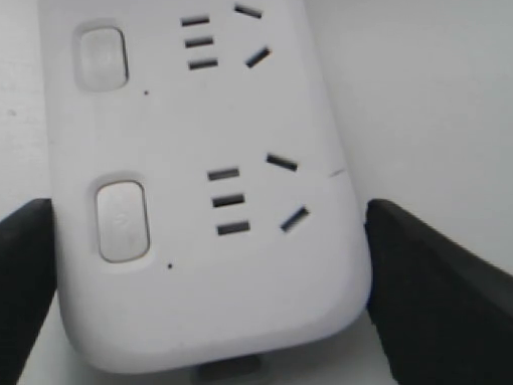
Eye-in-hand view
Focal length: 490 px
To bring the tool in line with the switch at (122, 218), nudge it left.
